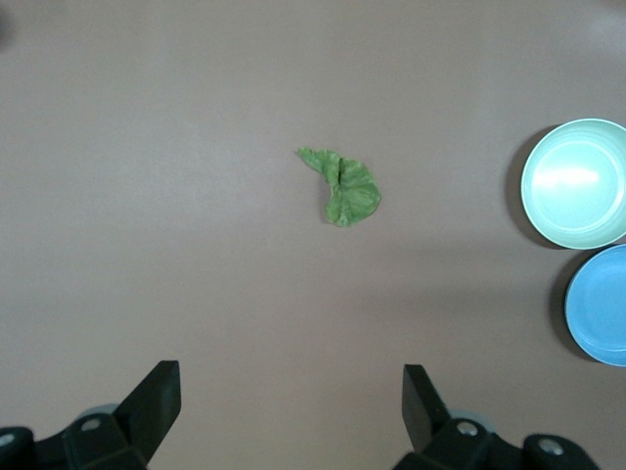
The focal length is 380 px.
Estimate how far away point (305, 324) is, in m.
0.62
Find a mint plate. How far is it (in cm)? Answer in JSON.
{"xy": [577, 184], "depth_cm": 58.2}
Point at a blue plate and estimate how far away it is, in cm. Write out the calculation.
Position in the image: (598, 305)
Opposite edges: (595, 255), (595, 358)
Size in pixels = 358 − 255 = 103 px
True size ≈ 16.6 cm
Distance from the camera = focal length × true size / size in pixels = 380 × 16.6 / 103 = 61.2 cm
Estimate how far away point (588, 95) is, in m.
0.58
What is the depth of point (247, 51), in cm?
58.4
